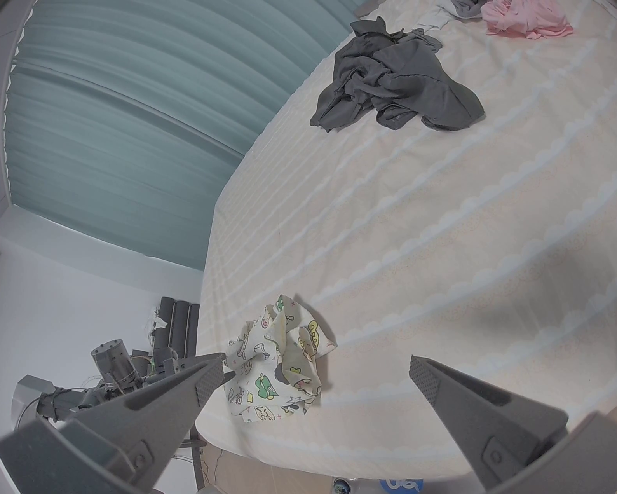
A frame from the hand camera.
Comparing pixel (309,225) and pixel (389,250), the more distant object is pixel (309,225).
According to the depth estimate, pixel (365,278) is 271 mm from the camera.
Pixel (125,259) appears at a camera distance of 1822 mm.
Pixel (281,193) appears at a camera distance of 583 mm.
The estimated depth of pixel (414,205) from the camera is 248 mm.
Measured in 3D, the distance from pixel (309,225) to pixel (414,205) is 219 mm.
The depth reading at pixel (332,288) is 310 mm.
